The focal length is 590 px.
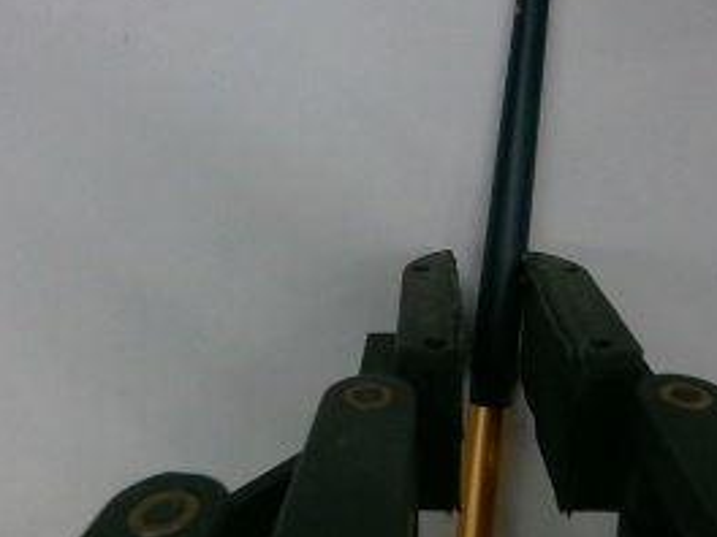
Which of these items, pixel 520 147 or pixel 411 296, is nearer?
pixel 411 296

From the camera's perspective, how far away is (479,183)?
0.358 ft

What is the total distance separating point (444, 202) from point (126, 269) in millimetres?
61

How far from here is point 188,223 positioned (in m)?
0.117

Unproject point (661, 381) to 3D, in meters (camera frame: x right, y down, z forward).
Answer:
(0.035, 0.013, 0.064)

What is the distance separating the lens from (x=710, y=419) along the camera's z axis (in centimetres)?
5.7

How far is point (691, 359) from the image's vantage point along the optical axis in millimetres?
102

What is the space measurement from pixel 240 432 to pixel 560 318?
0.067 meters

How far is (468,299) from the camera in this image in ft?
0.309

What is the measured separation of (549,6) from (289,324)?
0.078 metres

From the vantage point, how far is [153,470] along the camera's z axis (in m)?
0.116

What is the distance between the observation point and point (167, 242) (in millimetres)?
117

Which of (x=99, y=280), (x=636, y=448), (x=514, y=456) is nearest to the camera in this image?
(x=636, y=448)

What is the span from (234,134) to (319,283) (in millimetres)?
33

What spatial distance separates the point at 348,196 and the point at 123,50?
52mm

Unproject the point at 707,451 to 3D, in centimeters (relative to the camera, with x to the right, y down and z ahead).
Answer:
(3.4, 1.8, 5.3)

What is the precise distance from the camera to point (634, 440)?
0.064m

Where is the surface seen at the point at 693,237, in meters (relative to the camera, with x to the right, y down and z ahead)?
(0.063, -0.006, 0.103)

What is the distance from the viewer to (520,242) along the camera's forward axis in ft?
0.318

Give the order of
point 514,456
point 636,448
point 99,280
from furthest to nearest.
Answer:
1. point 99,280
2. point 514,456
3. point 636,448

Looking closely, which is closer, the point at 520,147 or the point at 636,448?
the point at 636,448

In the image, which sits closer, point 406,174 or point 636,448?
point 636,448
